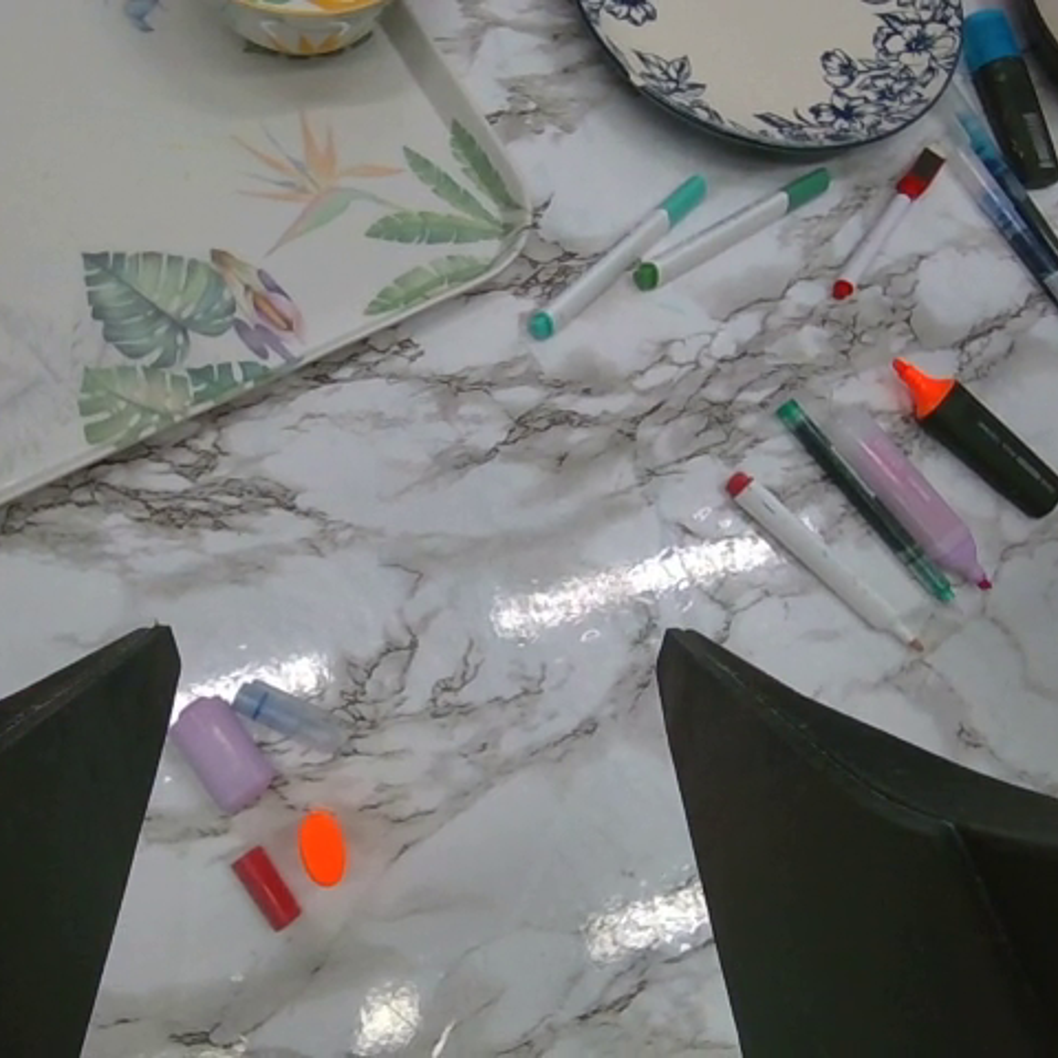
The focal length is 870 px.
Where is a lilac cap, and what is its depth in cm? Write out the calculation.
Pixel: (234, 770)
Edges: (189, 706), (255, 800)
Apparent size = sqrt((255 - 189)^2 + (800 - 706)^2) = 115 px
Physical size: about 4.3 cm
Distance from the camera = focal length * physical size / apparent size = 870 * 4.3 / 115 = 32.5 cm
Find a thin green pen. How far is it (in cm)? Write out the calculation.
Pixel: (812, 439)
Edges: (784, 407), (951, 600)
Apparent size = sqrt((951 - 784)^2 + (600 - 407)^2) = 255 px
Physical size: about 11.5 cm
Distance from the camera = focal length * physical size / apparent size = 870 * 11.5 / 255 = 39.2 cm
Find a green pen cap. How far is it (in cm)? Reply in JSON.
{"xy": [812, 186], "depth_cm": 43.3}
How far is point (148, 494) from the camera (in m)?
0.360
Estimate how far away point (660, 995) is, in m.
0.334
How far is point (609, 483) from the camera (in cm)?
38.7
